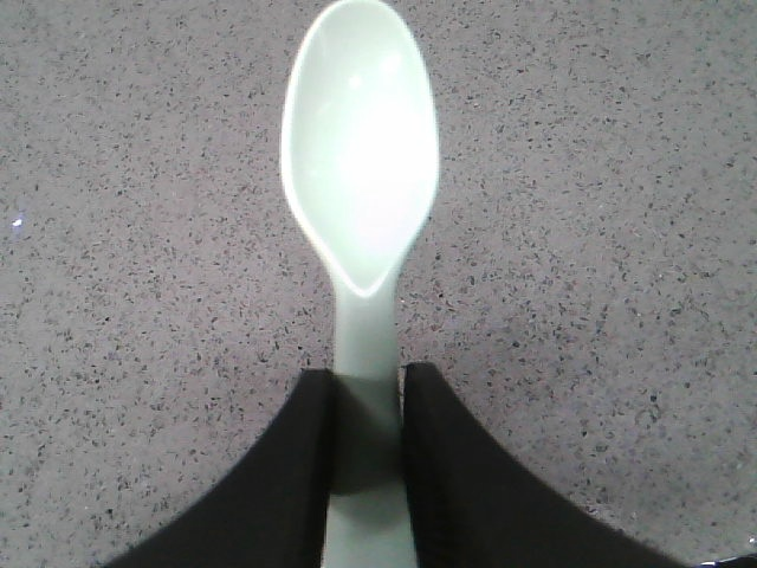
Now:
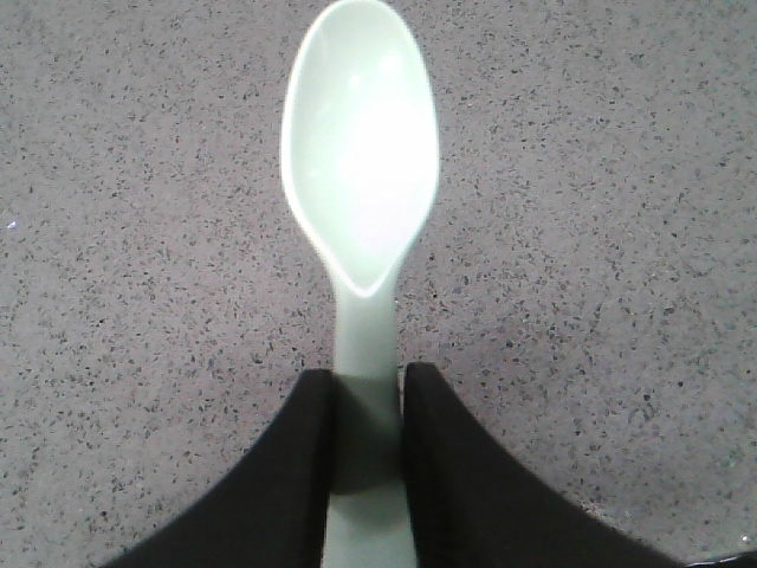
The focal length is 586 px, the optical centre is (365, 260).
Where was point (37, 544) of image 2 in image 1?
[42, 542]
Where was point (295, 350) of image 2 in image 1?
[301, 349]
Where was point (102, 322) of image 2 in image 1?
[108, 320]
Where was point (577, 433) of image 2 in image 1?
[584, 434]
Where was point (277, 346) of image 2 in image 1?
[283, 344]
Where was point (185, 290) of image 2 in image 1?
[190, 288]
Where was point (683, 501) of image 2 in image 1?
[689, 502]
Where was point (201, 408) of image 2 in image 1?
[207, 407]
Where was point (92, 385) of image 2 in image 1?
[98, 383]
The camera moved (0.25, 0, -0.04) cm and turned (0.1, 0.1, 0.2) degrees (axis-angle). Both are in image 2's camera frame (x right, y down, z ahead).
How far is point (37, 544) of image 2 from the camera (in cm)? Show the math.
Match in image 1: (42, 542)
Lens distortion: small
Without the rotation = (42, 542) rotated by (-0.1, -0.1, -0.2) degrees = (41, 545)
Disparity in x = 41 - 37 = 4 px, too small to triangulate
Estimated depth: about 25.8 cm
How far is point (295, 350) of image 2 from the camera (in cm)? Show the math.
Match in image 1: (301, 349)
Lens distortion: small
Without the rotation = (301, 349) rotated by (-0.1, -0.1, -0.2) degrees = (300, 350)
Disparity in x = 300 - 295 = 5 px, too small to triangulate
Estimated depth: about 27.8 cm
